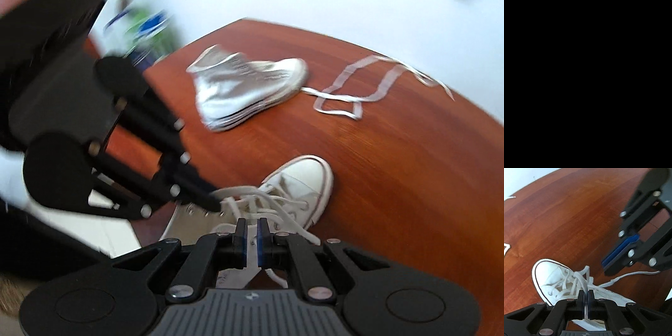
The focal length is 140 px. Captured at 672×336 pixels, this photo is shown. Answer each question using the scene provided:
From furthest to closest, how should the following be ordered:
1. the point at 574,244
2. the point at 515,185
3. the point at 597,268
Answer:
the point at 515,185 > the point at 574,244 > the point at 597,268

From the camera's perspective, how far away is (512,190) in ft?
1.68

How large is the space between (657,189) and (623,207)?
0.34 m

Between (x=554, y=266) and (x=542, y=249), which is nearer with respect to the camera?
(x=554, y=266)

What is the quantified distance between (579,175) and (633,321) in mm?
648

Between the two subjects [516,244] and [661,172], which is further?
[516,244]

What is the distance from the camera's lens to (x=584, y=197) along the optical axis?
479 millimetres

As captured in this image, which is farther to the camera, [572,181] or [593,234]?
[572,181]

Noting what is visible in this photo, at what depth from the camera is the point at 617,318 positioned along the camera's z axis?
72 mm

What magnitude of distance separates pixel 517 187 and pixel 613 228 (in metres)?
0.48

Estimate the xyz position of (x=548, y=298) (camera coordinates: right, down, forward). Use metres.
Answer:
(-0.079, 0.092, 0.253)

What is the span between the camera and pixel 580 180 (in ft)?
1.81

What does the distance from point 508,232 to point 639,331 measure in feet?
1.49

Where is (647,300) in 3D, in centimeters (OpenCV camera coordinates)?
(14.0, 11.1, 28.5)

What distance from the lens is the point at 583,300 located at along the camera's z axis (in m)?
0.12

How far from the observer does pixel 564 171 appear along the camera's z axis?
0.61 m

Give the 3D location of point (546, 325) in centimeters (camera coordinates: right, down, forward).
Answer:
(-2.2, 3.8, 6.2)

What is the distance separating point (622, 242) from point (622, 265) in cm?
2.6

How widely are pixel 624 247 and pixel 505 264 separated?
13.06 inches

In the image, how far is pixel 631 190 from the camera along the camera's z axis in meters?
0.51

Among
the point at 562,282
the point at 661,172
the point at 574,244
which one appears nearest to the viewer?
the point at 661,172

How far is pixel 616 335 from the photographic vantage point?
0.06 meters

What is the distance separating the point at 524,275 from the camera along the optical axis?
316 millimetres
